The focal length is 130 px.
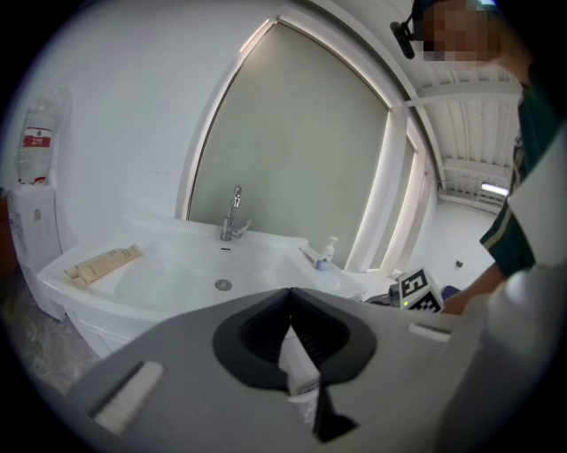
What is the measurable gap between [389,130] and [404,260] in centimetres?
232.5

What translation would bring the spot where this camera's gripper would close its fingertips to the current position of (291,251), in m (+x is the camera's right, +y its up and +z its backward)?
(0.031, -0.093, -0.634)

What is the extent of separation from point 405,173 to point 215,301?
2.553m

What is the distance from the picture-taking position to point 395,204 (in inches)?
62.04

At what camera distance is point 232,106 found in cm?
58.0

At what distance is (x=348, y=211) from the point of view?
3.858ft

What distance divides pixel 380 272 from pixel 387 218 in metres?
1.100

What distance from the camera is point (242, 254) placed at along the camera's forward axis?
58.6 centimetres

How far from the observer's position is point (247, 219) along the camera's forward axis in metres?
0.804

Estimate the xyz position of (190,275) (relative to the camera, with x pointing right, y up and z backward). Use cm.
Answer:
(-37.7, -19.8, -44.9)

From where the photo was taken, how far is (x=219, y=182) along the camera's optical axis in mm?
682

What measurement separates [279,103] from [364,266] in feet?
5.537

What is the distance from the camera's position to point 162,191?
456 millimetres

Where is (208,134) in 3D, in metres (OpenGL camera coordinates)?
(-0.414, 0.500, -0.584)

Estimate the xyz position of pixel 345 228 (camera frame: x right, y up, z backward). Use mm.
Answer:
(590, -28, -1230)

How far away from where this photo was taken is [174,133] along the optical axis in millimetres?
406

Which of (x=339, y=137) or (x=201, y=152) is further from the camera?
(x=339, y=137)

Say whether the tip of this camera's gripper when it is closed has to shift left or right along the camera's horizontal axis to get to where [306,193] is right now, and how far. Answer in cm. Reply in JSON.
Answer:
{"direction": "right", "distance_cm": 14.8}

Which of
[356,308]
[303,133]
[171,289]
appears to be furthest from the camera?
[303,133]

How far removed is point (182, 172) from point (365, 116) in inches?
60.94

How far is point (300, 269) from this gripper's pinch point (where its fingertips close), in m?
0.481

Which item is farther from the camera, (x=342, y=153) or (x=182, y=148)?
(x=342, y=153)

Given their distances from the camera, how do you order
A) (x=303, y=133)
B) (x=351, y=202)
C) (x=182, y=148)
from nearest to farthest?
(x=182, y=148)
(x=303, y=133)
(x=351, y=202)

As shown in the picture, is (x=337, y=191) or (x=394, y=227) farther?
(x=394, y=227)

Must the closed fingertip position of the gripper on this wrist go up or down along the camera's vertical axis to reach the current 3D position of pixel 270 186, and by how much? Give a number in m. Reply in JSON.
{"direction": "up", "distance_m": 0.300}

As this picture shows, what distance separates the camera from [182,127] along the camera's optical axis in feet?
1.356

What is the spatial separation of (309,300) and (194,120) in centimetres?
73.9
